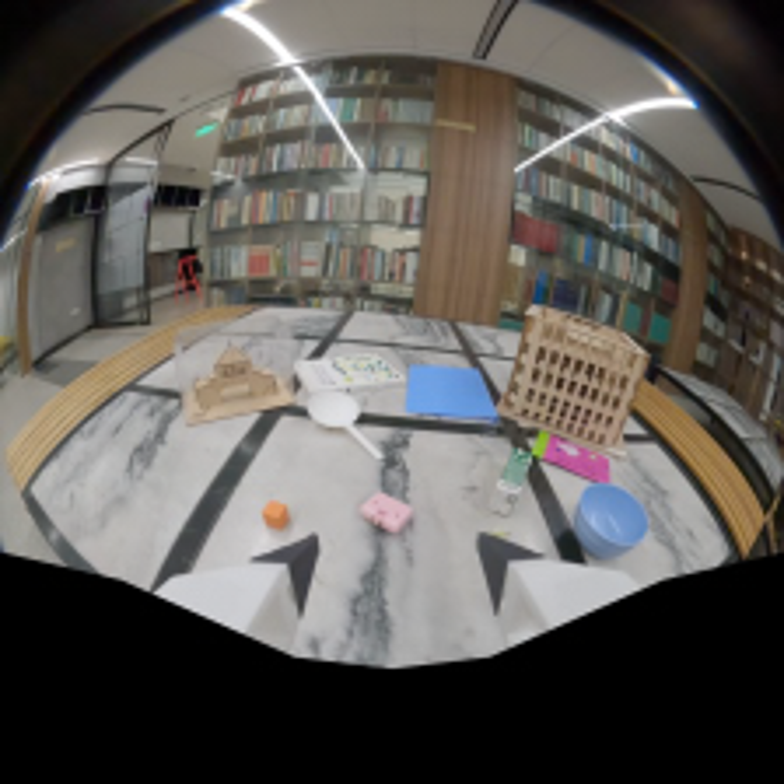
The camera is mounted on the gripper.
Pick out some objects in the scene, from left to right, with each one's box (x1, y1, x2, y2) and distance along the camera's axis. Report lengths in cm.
1. wooden building model: [186, 346, 294, 424], 69.4 cm
2. orange cube: [262, 500, 290, 528], 38.4 cm
3. white ladle: [308, 392, 382, 458], 69.0 cm
4. pink toy block: [360, 494, 413, 532], 43.1 cm
5. blue folder: [406, 364, 497, 424], 86.5 cm
6. wooden basket: [497, 304, 651, 455], 64.9 cm
7. pink packet: [542, 434, 609, 483], 61.8 cm
8. blue bowl: [574, 483, 648, 560], 42.2 cm

